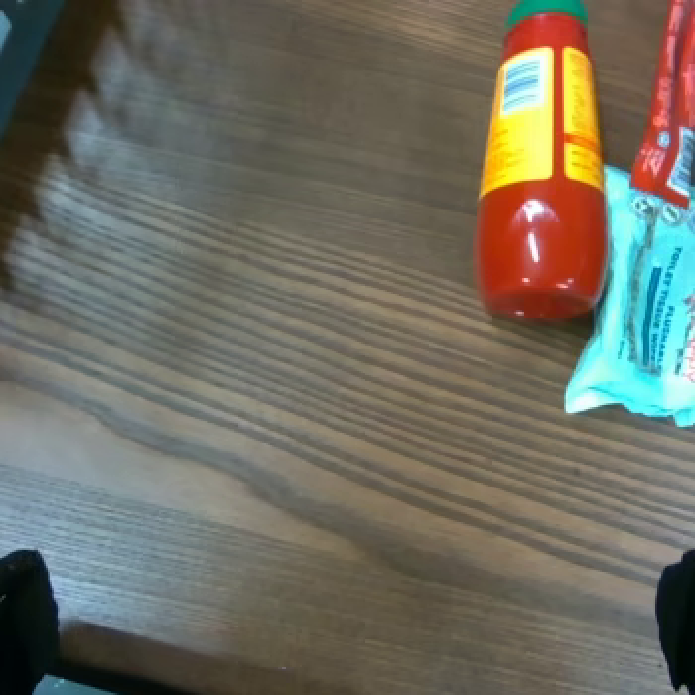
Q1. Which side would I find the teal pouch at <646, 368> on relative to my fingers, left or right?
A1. right

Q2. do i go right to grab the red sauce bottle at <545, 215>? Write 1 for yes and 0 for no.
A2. 1

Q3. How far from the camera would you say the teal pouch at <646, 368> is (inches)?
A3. 12.2 inches

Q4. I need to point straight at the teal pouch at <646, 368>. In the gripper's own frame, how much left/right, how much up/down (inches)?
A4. right by 5.3 inches, down by 2.7 inches

